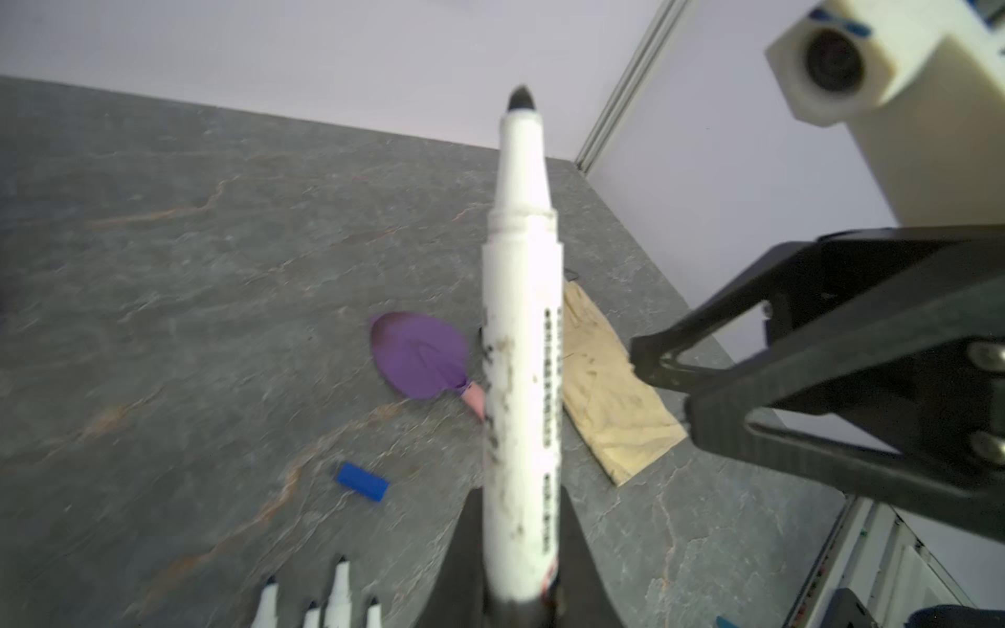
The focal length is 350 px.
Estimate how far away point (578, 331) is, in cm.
43.1
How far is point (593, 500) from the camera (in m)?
0.319
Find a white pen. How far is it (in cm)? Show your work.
Location: (521, 251)
Opposite edges: (483, 357), (561, 357)
Size in the image = 561 - 483 = 78 px
True size ≈ 1.3 cm
Distance = focal length × true size / size in the image = 350 × 1.3 / 78 = 5.8 cm
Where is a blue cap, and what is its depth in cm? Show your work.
Location: (364, 482)
Opposite edges: (339, 470), (384, 492)
Size in the image = √((384 - 339)² + (492 - 470)²) = 50 px
True size ≈ 3.4 cm
Distance = focal length × true size / size in the image = 350 × 3.4 / 50 = 23.8 cm
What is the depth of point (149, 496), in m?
0.206
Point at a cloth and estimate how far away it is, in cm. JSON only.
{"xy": [623, 419], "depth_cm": 38.1}
